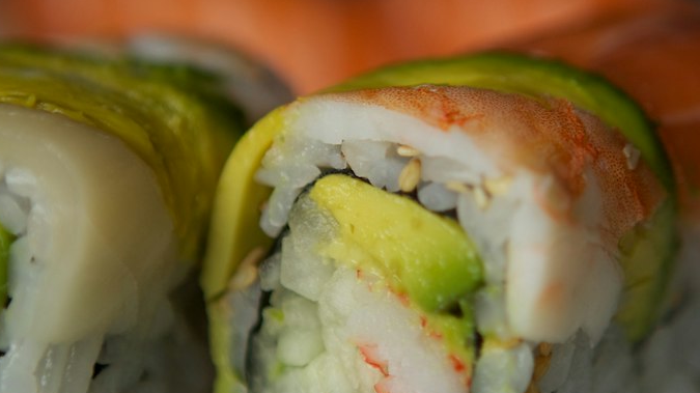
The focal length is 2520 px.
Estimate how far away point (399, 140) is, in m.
0.23
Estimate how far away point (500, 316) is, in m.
0.23
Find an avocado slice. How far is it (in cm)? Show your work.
Position in the image: (597, 102)
Opposite edges: (476, 55), (675, 257)
Apparent span = √((675 − 476)² + (257 − 55)²) = 284 px
Physical span ≈ 2.8 cm
Distance from the camera = focal length × physical span / apparent span = 2520 × 2.8 / 284 = 24.8 cm
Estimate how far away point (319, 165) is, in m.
0.24
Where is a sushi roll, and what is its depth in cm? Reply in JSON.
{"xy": [511, 261], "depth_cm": 22.7}
